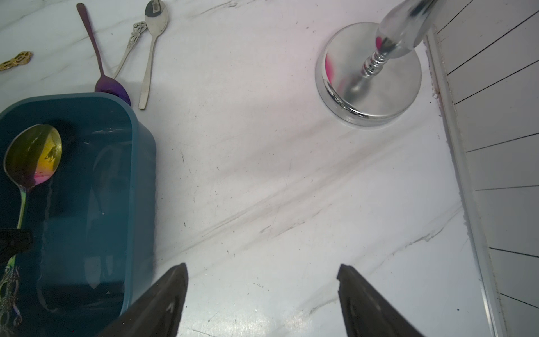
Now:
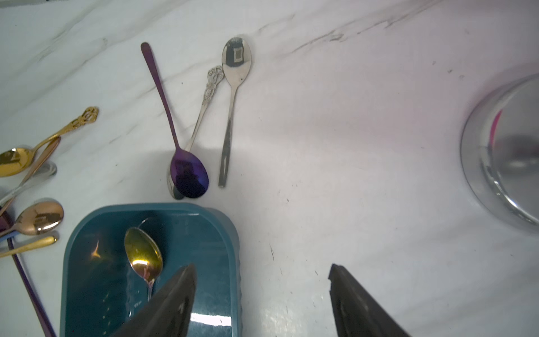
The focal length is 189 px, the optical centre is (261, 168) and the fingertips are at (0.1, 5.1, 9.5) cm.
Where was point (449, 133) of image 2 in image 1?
[308, 66]
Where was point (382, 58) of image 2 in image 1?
[263, 19]
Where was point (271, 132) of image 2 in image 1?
[183, 68]
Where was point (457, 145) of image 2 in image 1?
[313, 74]
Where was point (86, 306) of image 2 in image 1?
out of view
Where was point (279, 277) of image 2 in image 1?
[188, 175]
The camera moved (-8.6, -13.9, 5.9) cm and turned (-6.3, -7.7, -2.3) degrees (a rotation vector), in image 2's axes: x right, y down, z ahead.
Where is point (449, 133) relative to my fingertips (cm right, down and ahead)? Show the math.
Match in image 1: (308, 66)
Lens distortion: small
Without the rotation = (308, 66) rotated by (6.3, 7.7, 2.3) degrees = (346, 34)
Shift in x = 346 - 449 = -103 px
Pixels from centre = 346 - 261 = 85 px
Depth = (focal length · move right - pixels from centre · move ahead) / shift = (189 · (-8.6) - 85 · 5.9) / (-103) = (-1625.4 - 501.5) / (-103) = -2126.9 / (-103) = 20.6 cm
Right of the camera ≈ 20.6 cm
Down from the camera ≈ -3.6 cm
Offset = (right, down, depth) - fingertips = (20.6, -3.6, 20.6) - (0.1, 5.1, 9.5) = (20.5, -8.7, 11.1) cm
Between the fingers? no
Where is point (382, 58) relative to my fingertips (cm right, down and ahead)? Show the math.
Match in image 1: (263, 19)
Lens distortion: small
Without the rotation = (263, 19) rotated by (6.3, 7.7, 2.3) degrees = (297, -20)
Shift in x = 297 - 382 = -85 px
Pixels from centre = 297 - 261 = 36 px
Depth = (focal length · move right - pixels from centre · move ahead) / shift = (189 · (-8.6) - 36 · 5.9) / (-85) = (-1625.4 - 212.4) / (-85) = -1837.8 / (-85) = 21.6 cm
Right of the camera ≈ 13.9 cm
Down from the camera ≈ -11.8 cm
Offset = (right, down, depth) - fingertips = (13.9, -11.8, 21.6) - (0.1, 5.1, 9.5) = (13.8, -16.9, 12.1) cm
Between the fingers? no
